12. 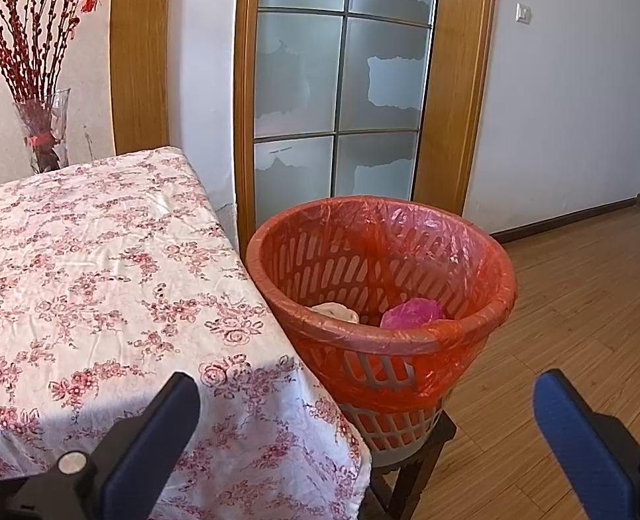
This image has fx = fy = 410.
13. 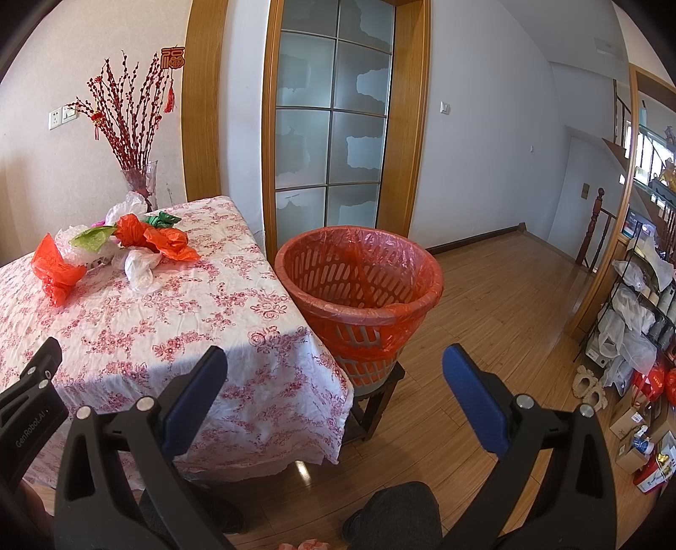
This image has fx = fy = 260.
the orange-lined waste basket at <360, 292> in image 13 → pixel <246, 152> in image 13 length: 0.87 m
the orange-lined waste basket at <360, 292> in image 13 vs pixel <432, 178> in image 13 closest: The orange-lined waste basket at <360, 292> in image 13
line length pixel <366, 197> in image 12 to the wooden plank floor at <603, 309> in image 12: 1.66 m
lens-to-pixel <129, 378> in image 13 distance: 0.19 m
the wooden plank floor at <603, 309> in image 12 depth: 1.57 m
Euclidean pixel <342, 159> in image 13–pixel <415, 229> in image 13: 0.75 m
